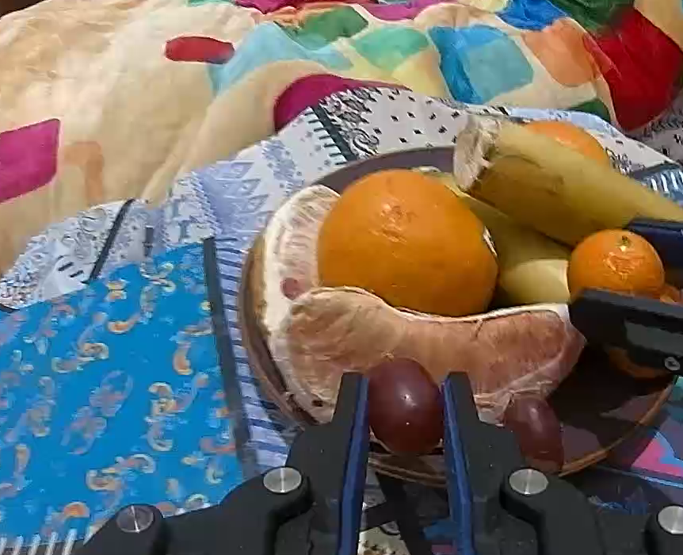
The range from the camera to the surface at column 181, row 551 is 67 millimetres.
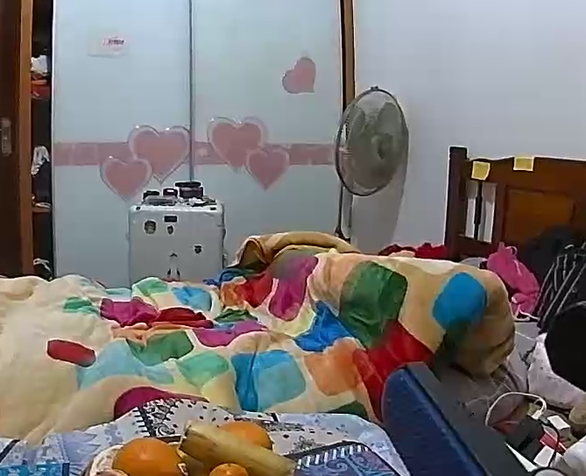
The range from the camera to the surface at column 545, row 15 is 1471 millimetres.
